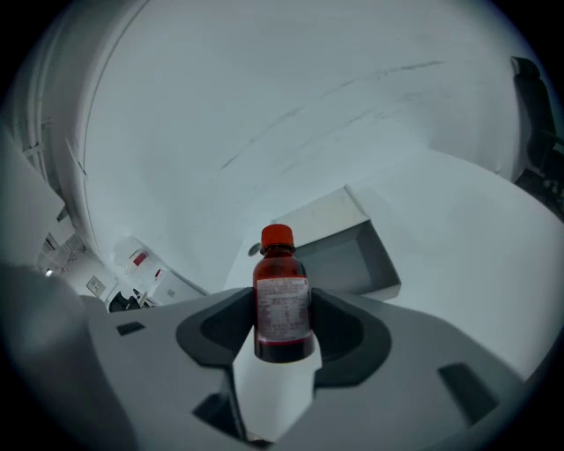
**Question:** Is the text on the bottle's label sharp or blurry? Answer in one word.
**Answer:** Blurry

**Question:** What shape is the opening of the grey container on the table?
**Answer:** Roughly rectangular

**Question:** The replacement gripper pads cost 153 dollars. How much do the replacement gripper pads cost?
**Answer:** 153 dollars

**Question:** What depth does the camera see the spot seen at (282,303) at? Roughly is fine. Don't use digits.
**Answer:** eight centimetres

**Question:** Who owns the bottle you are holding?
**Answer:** Can't tell from the photo

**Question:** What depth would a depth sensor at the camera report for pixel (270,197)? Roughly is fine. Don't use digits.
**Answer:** forty-eight centimetres

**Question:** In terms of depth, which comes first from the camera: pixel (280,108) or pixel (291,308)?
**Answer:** pixel (291,308)

